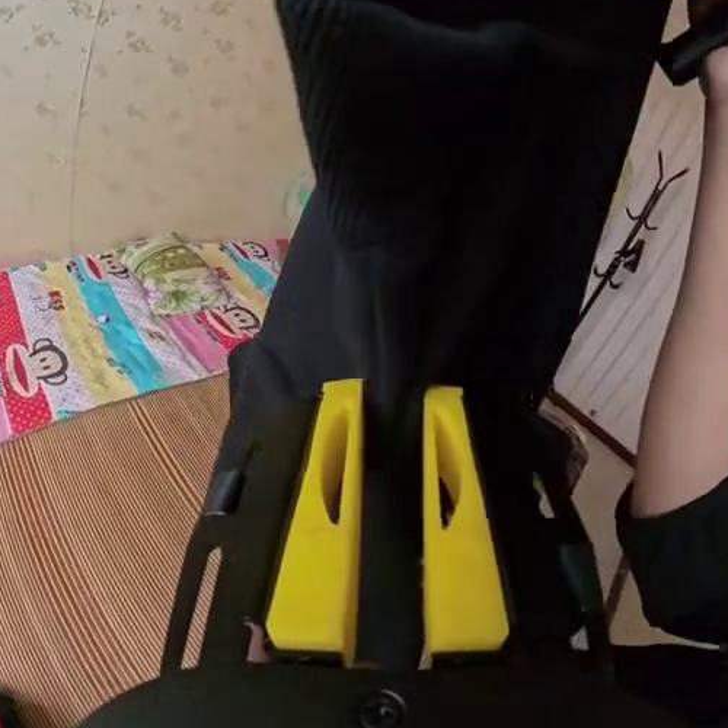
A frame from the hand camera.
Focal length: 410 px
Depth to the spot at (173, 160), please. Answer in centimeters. 130.8 cm
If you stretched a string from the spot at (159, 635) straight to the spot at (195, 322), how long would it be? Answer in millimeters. 908 mm
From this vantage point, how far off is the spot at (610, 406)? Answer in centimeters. 246.7 cm
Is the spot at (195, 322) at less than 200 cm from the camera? Yes
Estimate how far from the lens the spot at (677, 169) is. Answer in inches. 70.7 in
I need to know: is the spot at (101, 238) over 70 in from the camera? No
